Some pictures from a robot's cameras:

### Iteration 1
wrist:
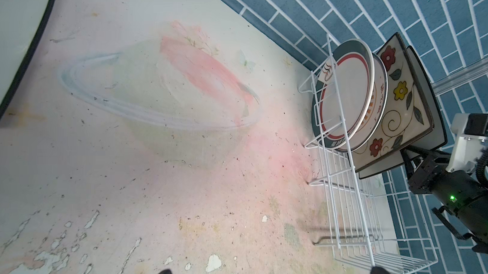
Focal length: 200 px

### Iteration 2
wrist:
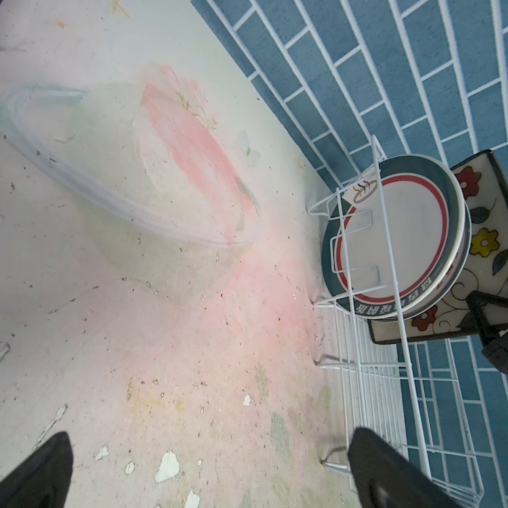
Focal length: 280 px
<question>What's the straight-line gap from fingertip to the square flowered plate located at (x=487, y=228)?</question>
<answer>0.416 m</answer>
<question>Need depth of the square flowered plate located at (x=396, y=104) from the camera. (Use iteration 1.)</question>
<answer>0.385 m</answer>
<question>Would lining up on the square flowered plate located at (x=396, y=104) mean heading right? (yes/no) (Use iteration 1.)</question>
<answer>yes</answer>
